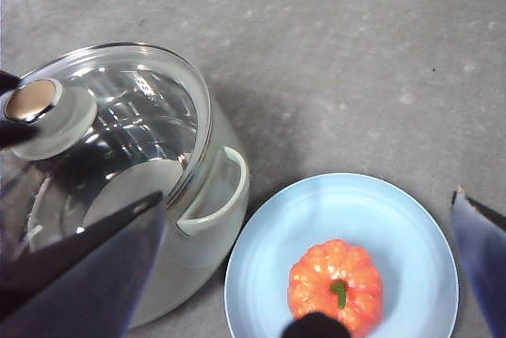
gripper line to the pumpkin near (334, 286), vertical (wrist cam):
16.5 cm down.
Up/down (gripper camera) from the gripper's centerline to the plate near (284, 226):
Down.
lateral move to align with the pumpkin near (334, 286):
2.0 cm right.
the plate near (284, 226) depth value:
42.0 cm.
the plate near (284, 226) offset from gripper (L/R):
2.4 cm left.
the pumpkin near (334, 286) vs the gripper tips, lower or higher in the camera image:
Lower.
